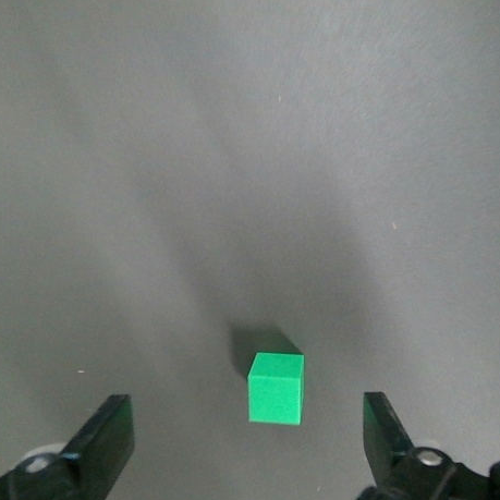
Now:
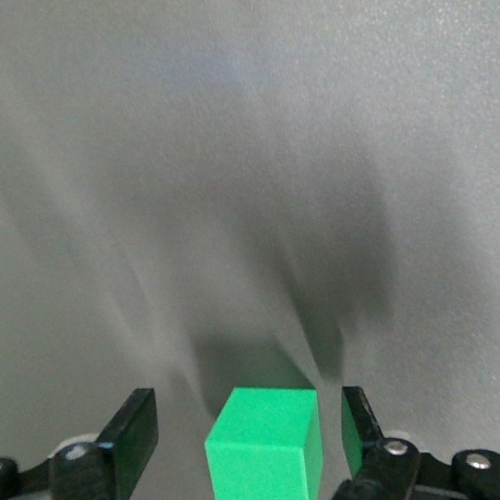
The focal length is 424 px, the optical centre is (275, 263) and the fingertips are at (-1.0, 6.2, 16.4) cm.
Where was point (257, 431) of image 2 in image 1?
[274, 371]
